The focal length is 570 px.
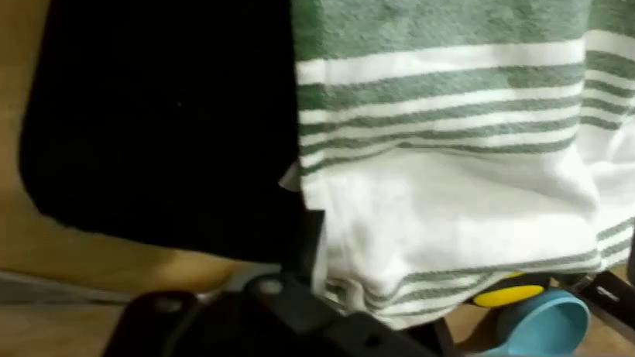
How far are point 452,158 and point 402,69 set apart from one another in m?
0.07

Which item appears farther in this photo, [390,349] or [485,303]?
[485,303]

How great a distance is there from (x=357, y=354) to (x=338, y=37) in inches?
7.33

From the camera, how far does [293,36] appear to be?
246 millimetres

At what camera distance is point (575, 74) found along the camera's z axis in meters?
0.29

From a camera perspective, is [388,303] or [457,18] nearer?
[457,18]

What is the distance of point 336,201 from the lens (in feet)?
0.94

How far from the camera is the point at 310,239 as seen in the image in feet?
0.45

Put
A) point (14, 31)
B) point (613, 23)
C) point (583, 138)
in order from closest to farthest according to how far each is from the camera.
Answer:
1. point (14, 31)
2. point (613, 23)
3. point (583, 138)

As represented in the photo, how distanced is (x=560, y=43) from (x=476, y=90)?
1.96 inches

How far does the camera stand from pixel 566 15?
27.4 centimetres

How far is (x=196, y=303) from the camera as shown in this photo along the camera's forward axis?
0.11 meters

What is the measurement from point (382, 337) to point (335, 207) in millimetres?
195

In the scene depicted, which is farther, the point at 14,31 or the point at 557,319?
the point at 557,319

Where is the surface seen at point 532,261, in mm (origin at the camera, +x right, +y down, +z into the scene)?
(131, 50, 335)

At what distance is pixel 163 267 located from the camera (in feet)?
1.02

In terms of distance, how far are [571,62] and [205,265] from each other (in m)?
0.22

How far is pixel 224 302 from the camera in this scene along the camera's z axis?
12.1cm

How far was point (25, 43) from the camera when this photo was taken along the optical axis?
24.0 centimetres

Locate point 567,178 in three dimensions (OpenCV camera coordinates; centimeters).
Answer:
(14.4, 0.0, 31.7)

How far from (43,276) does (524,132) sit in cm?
25.5

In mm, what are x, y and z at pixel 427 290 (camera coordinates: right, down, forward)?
(65, 66, 332)

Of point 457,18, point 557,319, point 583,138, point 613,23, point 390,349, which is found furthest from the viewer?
point 557,319
